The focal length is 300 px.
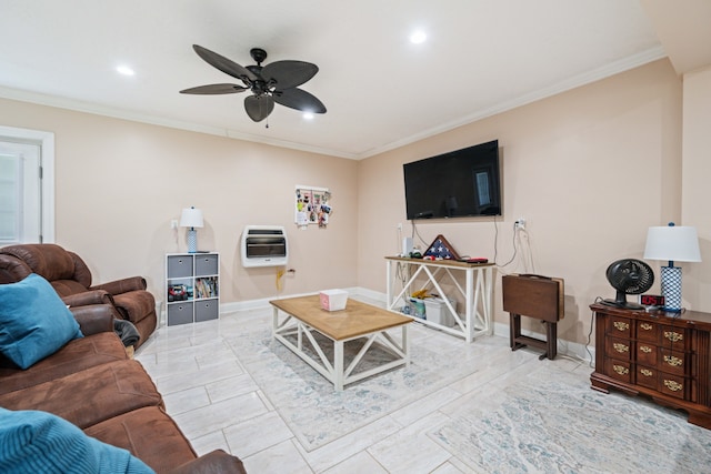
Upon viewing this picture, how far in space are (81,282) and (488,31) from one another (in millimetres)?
4307

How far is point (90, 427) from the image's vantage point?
3.57 feet

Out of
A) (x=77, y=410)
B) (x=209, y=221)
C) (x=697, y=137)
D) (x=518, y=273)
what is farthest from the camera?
(x=209, y=221)

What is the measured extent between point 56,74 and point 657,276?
544 centimetres

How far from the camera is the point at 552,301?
265cm

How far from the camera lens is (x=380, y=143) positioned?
4883mm

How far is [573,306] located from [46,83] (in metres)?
5.48

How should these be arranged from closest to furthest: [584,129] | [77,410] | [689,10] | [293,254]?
1. [77,410]
2. [689,10]
3. [584,129]
4. [293,254]

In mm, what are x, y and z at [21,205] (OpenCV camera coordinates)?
(-3525, -328, 3191)

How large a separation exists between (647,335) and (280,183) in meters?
4.39

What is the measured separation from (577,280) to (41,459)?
3.48m

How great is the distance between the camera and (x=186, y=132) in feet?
13.1

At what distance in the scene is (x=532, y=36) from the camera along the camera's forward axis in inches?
86.6

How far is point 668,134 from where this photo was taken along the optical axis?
7.72ft

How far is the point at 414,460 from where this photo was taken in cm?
154

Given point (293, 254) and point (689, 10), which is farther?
point (293, 254)

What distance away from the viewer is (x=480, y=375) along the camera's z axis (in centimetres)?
245

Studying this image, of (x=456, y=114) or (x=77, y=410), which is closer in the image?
(x=77, y=410)

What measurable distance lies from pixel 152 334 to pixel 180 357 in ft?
2.91

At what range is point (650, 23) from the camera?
2.06m

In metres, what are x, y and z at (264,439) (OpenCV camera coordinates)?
(-0.51, 1.14, 1.70)

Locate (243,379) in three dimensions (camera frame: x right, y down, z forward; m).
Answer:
(-0.87, 1.11, 2.37)

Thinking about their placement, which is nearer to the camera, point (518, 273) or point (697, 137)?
point (697, 137)
